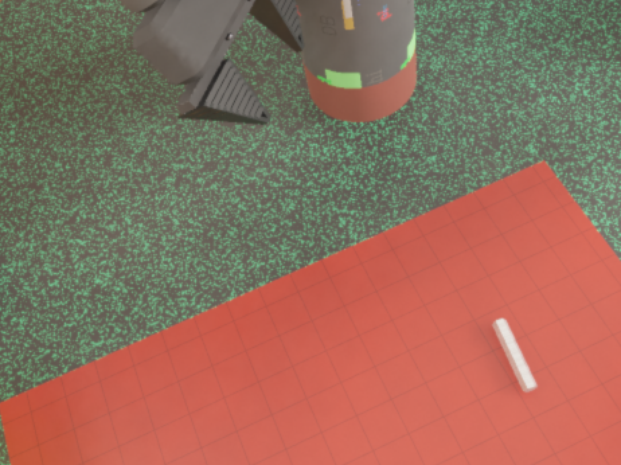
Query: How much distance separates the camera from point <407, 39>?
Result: 54.3 centimetres
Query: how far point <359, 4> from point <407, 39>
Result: 6.7 centimetres
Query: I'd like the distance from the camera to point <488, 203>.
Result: 53.6 centimetres
